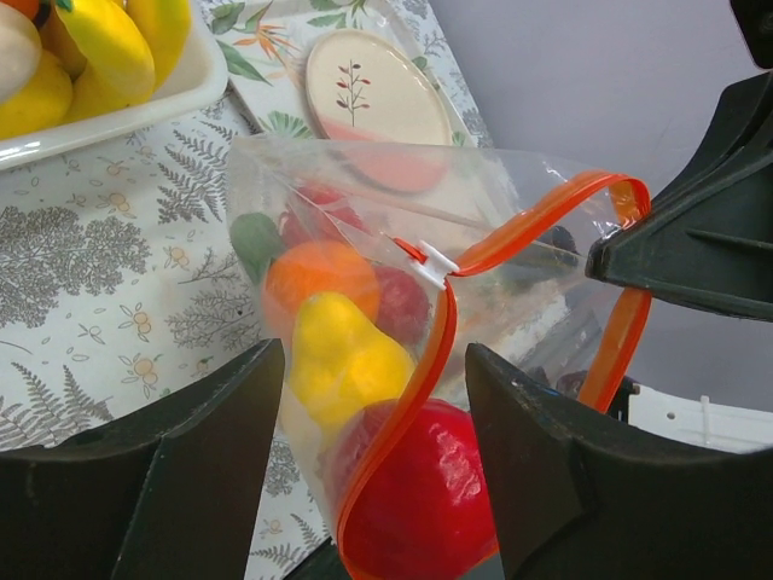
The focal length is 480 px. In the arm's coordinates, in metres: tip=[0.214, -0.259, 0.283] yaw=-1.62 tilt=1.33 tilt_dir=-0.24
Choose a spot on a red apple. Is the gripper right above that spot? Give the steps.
Red apple: at (419, 522)
Going straight down, the gripper lands at: (146, 424)
Offset right in the picture ≈ 0.041 m
Offset up in the picture ≈ -0.051 m
Picture right, in the arm's axes = (cos(yaw), sin(yaw)) = (cos(-1.62), sin(-1.62)) = (-0.049, -0.999)
Picture up, in the arm's axes = (-sin(yaw), cos(yaw)) = (0.999, -0.049)
Move = offset right × picture right + offset up × picture up = 0.041 × (-0.049, -0.999) + (-0.051) × (0.999, -0.049) = (-0.053, -0.038) m
Goal = tip + move = (0.214, -0.259) + (-0.053, -0.038) = (0.161, -0.297) m
Distance to move = √((-0.053)² + (-0.038)²) = 0.065 m
Lined up (within 0.02 m)? 0.065 ≥ 0.02, so no
